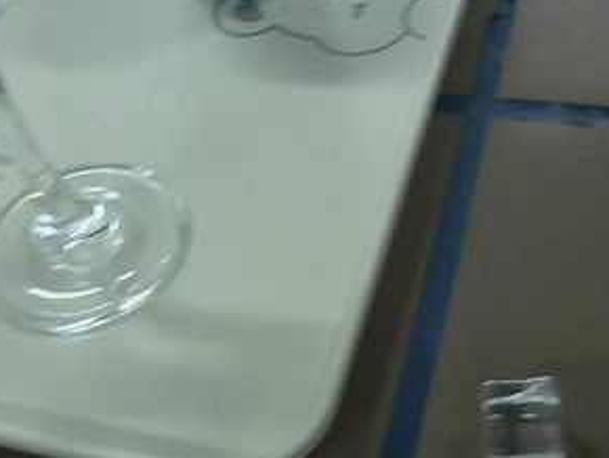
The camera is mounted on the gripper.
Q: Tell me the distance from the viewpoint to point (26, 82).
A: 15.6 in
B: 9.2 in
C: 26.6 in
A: A: 15.6 in
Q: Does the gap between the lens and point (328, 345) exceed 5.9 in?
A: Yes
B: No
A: A: Yes
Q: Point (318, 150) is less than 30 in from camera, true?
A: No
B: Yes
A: B: Yes
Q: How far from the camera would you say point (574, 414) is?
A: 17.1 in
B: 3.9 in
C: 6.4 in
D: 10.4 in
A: D: 10.4 in
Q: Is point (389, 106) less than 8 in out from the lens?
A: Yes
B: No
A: B: No
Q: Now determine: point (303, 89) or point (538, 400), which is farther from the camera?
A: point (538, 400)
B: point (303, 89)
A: B: point (303, 89)
